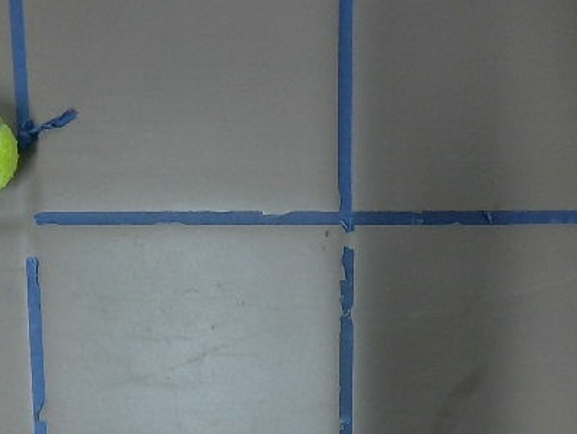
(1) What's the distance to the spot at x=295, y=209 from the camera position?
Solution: The depth at the spot at x=295, y=209 is 50.2 centimetres.
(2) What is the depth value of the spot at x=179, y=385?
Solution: The spot at x=179, y=385 sits 51.6 centimetres from the camera.
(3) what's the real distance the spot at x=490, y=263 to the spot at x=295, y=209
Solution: The distance separating the spot at x=490, y=263 and the spot at x=295, y=209 is roughly 15.1 centimetres.
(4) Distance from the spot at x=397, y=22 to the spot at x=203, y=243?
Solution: Taking depth into account, the spot at x=203, y=243 and the spot at x=397, y=22 are 21.4 centimetres apart.
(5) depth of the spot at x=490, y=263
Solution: Along the camera's viewing axis, the spot at x=490, y=263 is 49.5 centimetres out.
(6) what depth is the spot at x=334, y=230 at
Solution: The distance from the camera to the spot at x=334, y=230 is 50.1 centimetres.
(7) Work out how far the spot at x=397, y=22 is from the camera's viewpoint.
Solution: Seen from the camera, the spot at x=397, y=22 lies at a depth of 49.0 centimetres.
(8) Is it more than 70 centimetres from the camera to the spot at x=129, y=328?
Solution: no
